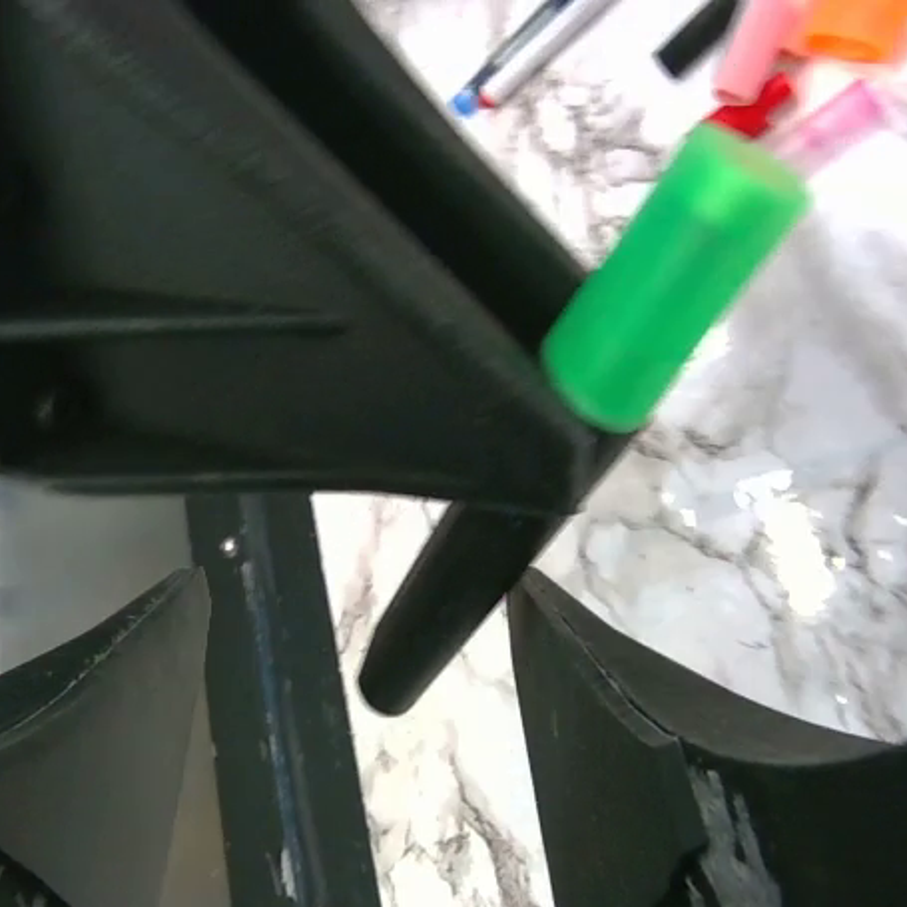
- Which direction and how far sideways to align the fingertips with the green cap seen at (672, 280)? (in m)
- The side offset from the fingertips to the green cap seen at (672, 280) works out to 0.037 meters to the right.
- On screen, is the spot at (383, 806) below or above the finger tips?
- The spot at (383, 806) appears below the finger tips in the picture.
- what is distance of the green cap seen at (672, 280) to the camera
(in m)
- The green cap seen at (672, 280) appears at a camera distance of 0.085 meters.
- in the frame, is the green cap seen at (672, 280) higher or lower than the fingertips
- In the frame, the green cap seen at (672, 280) appears higher than the fingertips.
